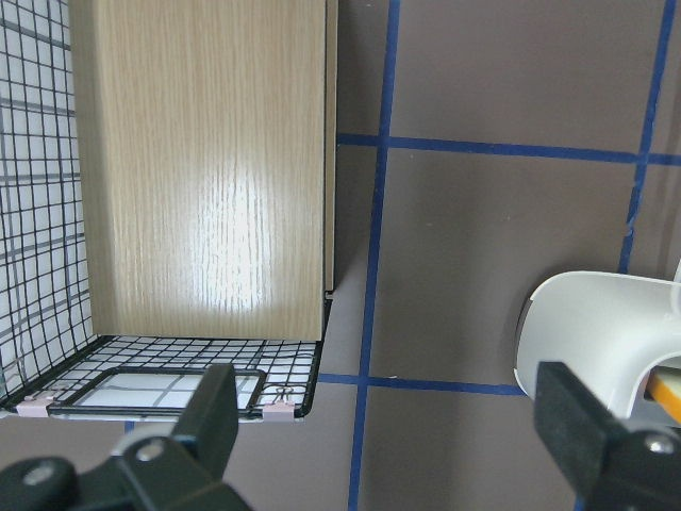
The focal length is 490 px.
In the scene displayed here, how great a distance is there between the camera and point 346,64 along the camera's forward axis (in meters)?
0.451

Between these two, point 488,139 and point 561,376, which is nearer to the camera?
point 561,376

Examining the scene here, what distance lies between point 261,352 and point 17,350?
185 millimetres

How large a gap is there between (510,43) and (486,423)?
1.202ft

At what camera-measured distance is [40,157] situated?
0.403m

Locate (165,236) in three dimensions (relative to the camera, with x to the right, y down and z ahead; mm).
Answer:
(-148, -15, 406)

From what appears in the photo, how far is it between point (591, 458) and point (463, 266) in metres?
0.368

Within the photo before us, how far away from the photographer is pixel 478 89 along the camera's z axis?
45.6 centimetres

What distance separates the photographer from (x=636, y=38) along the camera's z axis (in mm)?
448

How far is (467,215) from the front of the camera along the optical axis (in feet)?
1.542

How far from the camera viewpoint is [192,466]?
0.095 meters

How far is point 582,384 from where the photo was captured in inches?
5.03

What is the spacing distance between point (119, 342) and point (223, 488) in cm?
39.5

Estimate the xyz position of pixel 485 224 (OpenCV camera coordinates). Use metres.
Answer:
(0.134, -0.029, 0.471)

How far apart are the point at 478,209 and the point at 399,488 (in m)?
0.294

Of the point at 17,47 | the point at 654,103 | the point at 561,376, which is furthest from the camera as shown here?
the point at 654,103

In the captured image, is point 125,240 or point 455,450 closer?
point 125,240

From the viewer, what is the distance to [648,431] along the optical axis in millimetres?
107

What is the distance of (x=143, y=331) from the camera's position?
1.385ft

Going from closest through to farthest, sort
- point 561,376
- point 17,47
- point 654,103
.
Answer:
point 561,376 < point 17,47 < point 654,103

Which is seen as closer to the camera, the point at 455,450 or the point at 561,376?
the point at 561,376

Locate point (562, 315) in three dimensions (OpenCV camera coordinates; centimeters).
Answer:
(20.9, 5.9, 47.3)

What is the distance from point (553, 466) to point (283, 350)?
0.307 meters
